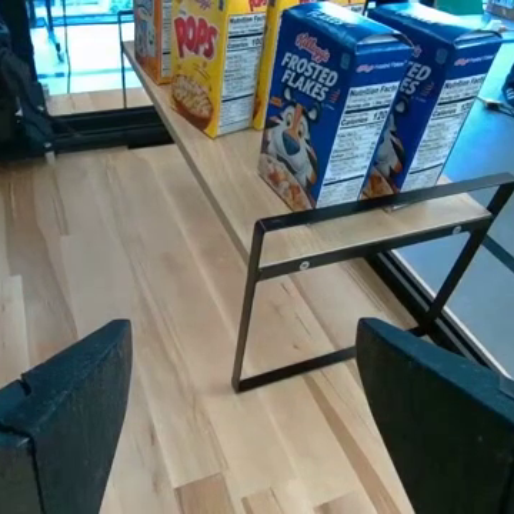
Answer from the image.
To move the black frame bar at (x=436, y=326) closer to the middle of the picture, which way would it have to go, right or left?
Left
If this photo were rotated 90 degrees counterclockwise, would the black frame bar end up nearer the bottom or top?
Top
